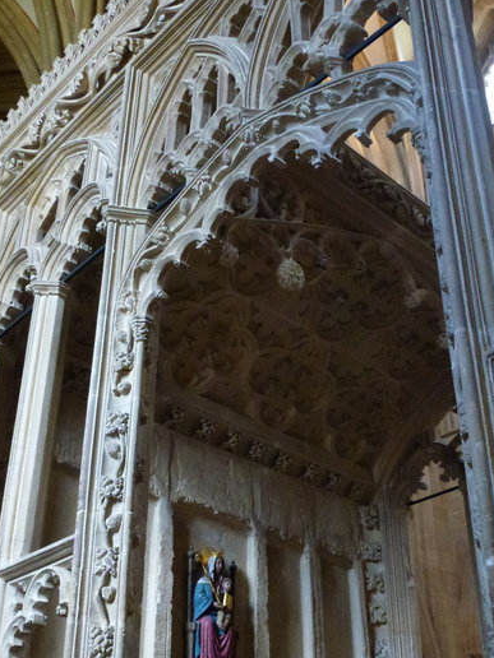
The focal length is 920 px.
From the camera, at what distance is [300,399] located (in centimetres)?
886

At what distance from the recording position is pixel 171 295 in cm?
779

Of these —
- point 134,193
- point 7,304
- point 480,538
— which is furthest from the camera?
point 7,304

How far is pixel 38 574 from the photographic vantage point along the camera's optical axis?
5866mm

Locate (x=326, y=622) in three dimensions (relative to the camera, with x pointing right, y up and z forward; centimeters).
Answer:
(74, -275, 852)

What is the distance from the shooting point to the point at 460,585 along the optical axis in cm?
1429

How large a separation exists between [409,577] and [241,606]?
208cm

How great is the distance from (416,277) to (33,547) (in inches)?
157

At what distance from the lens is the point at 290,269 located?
762 centimetres

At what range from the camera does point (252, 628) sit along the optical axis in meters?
7.73

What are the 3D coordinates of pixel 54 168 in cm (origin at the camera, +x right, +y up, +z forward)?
(-170, 141, 818)

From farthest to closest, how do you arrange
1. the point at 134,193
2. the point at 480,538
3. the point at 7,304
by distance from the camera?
the point at 7,304 > the point at 134,193 > the point at 480,538

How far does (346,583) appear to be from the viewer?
8908 mm

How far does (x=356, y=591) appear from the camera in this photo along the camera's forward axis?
885 cm

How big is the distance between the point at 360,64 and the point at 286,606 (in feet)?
35.3

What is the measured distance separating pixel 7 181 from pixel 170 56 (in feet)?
7.38

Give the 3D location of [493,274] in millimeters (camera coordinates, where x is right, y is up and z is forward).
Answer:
(1008, 221, 3813)

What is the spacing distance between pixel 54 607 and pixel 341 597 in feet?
9.84

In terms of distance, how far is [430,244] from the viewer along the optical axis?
809cm

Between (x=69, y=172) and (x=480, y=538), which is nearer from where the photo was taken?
(x=480, y=538)

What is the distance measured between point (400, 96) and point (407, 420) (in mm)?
5005

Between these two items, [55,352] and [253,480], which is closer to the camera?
[55,352]
